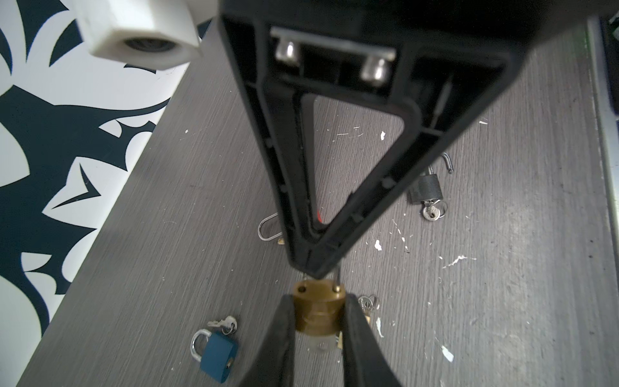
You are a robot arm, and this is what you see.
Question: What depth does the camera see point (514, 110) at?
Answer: Around 25.3 centimeters.

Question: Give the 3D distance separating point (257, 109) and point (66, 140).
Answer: 56.6 centimeters or so.

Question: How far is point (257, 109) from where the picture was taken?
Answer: About 6.3 centimeters from the camera.

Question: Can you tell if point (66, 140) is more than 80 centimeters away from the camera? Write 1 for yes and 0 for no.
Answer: 0

